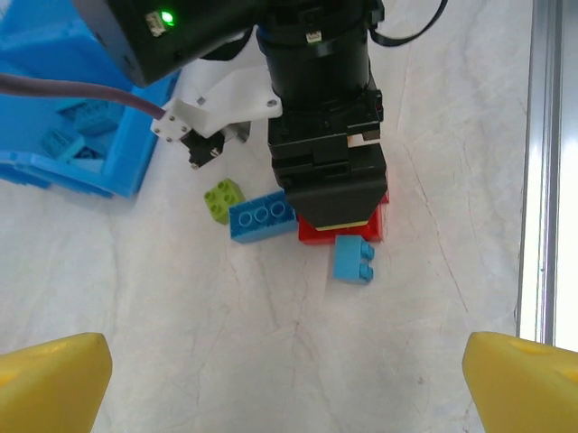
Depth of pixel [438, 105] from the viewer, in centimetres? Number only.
29.2
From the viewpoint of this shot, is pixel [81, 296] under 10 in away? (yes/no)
no
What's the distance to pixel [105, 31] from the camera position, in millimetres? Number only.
128
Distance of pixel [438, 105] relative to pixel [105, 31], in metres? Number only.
0.255
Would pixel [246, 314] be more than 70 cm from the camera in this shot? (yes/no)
no
